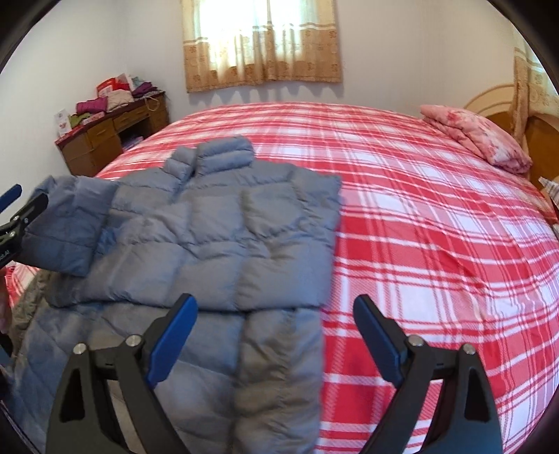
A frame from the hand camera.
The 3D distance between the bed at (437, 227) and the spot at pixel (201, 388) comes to 35.1 centimetres.
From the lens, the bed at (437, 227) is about 25.1 centimetres away.
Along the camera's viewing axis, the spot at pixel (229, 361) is 14.8 centimetres out.
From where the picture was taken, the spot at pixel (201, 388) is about 12.6 centimetres away.
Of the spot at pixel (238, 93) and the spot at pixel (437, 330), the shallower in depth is the spot at pixel (437, 330).
